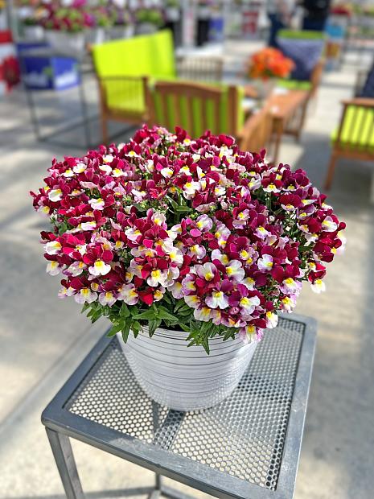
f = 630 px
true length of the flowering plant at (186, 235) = 48cm
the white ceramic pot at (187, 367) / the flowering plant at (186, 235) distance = 21cm
